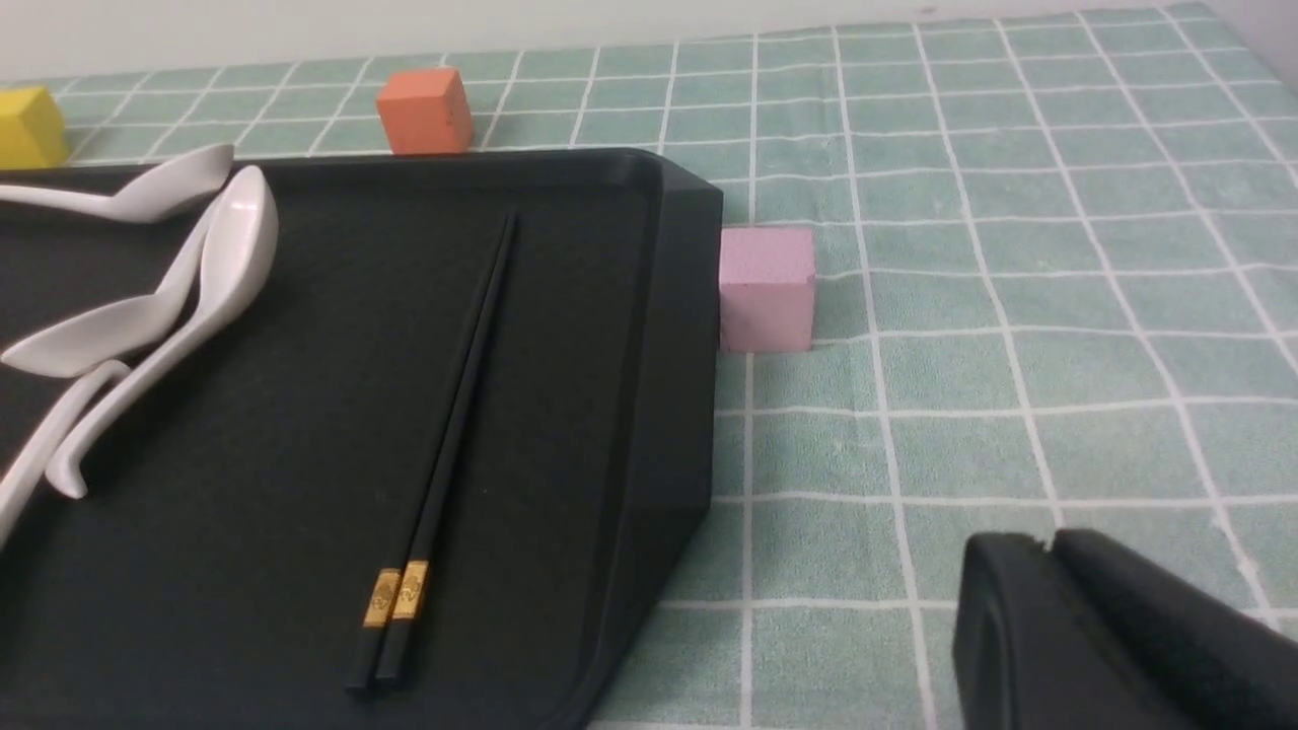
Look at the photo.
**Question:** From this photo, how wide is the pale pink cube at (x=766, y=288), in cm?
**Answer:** ~3.4 cm.

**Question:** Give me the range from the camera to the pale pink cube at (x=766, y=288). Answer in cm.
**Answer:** ~33.1 cm.

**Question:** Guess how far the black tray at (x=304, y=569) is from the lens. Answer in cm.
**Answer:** ~29.5 cm.

